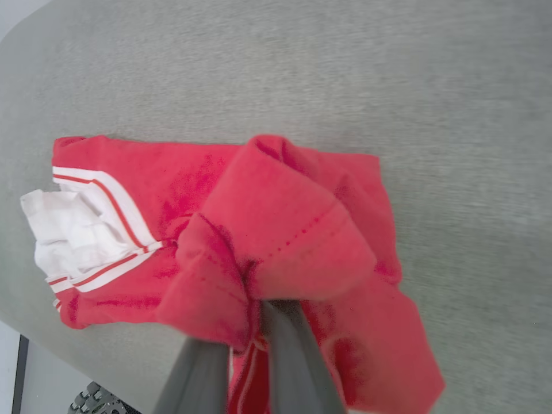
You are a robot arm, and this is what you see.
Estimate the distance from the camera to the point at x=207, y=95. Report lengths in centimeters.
22.5 cm
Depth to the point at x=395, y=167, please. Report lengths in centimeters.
16.9 cm
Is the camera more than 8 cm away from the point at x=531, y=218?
Yes
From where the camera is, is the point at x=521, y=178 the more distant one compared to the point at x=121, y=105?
No
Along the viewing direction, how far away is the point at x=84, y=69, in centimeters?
31.1 cm
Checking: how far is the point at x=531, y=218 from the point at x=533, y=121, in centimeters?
4.9 cm
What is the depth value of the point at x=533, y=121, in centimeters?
15.1 cm
